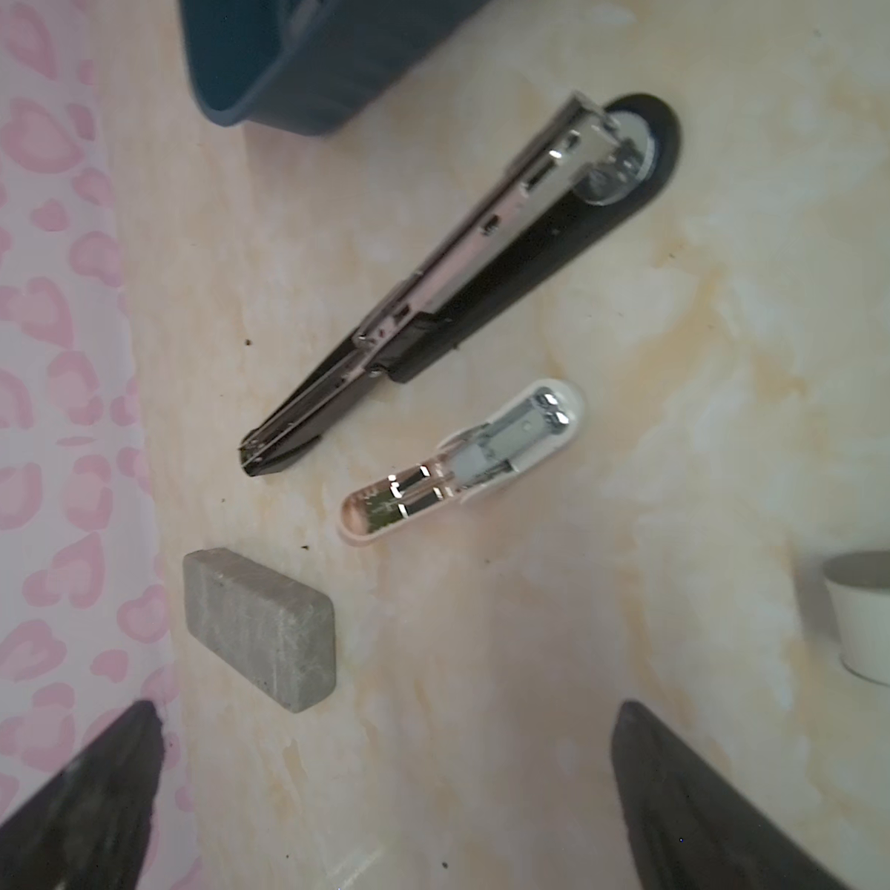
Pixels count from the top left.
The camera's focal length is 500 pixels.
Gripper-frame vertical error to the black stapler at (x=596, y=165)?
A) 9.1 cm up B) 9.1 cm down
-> A
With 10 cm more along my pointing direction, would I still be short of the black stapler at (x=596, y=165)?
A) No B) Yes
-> B
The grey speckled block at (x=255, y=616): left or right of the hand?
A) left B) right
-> A
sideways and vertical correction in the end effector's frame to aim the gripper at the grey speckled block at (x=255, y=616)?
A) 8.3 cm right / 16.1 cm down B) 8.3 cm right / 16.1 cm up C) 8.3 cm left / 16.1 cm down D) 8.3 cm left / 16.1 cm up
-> C
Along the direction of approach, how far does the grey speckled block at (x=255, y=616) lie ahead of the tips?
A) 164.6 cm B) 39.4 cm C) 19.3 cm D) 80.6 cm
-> C
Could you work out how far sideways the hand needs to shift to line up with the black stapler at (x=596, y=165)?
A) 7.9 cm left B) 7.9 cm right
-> B
